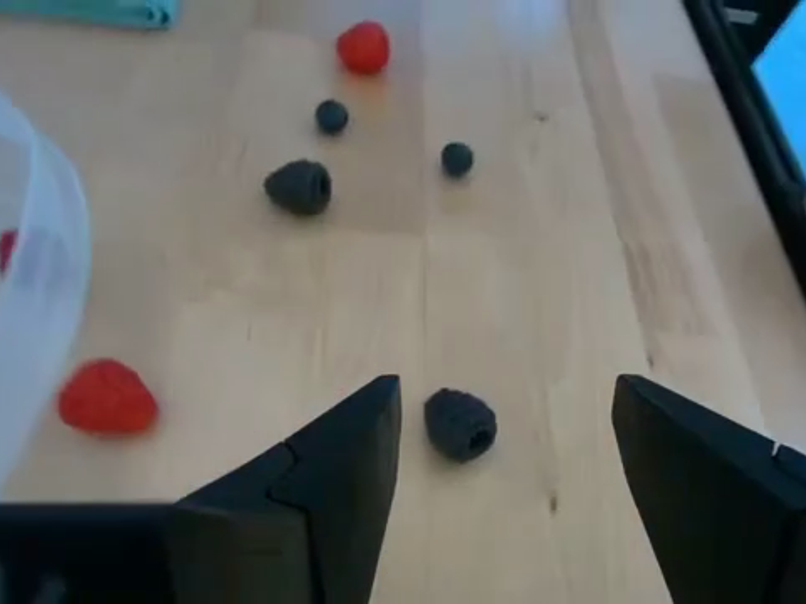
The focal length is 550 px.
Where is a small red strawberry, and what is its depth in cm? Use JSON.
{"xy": [108, 405], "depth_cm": 16.7}
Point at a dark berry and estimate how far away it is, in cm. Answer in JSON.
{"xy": [462, 421], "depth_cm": 17.9}
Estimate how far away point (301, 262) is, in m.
0.22
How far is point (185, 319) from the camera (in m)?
0.19
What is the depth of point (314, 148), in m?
0.25
